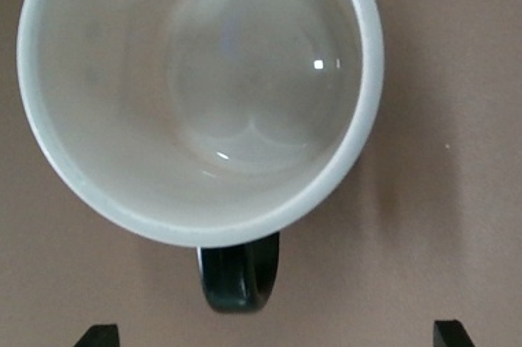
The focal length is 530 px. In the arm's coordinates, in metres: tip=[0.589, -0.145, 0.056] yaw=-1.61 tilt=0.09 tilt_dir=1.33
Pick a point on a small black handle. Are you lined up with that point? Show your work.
Small black handle: at (238, 274)
Spot straight below the gripper: (299, 263)
Offset right in the picture ~ -0.011 m
Offset up in the picture ~ 0.020 m (as if seen from straight overhead; perspective puts the point's pixel below the landing spot)
Picture right, in the arm's axes = (cos(yaw), sin(yaw)) = (cos(-1.61), sin(-1.61)) = (-0.039, -0.999)
Picture up, in the arm's axes = (-sin(yaw), cos(yaw)) = (0.999, -0.039)
Move = offset right * picture right + offset up * picture up = -0.011 * (-0.039, -0.999) + 0.020 * (0.999, -0.039) = (0.020, 0.010) m
Goal = tip + move = (0.589, -0.145) + (0.020, 0.010) = (0.609, -0.135) m
Length of the move = sqrt(0.020**2 + 0.010**2) = 0.022 m
Lined up (within 0.02 m)? 0.022 >= 0.02, so no
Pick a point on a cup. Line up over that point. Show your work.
Cup: at (202, 45)
Spot straight below the gripper: (299, 263)
Offset right in the picture ~ -0.040 m
Offset up in the picture ~ 0.092 m
Picture right, in the arm's axes = (cos(yaw), sin(yaw)) = (cos(-1.61), sin(-1.61)) = (-0.039, -0.999)
Picture up, in the arm's axes = (-sin(yaw), cos(yaw)) = (0.999, -0.039)
Move = offset right * picture right + offset up * picture up = -0.040 * (-0.039, -0.999) + 0.092 * (0.999, -0.039) = (0.093, 0.036) m
Goal = tip + move = (0.589, -0.145) + (0.093, 0.036) = (0.682, -0.109) m
Length of the move = sqrt(0.093**2 + 0.036**2) = 0.100 m
Lined up before the move (within 0.02 m)? 0.100 >= 0.02, so no
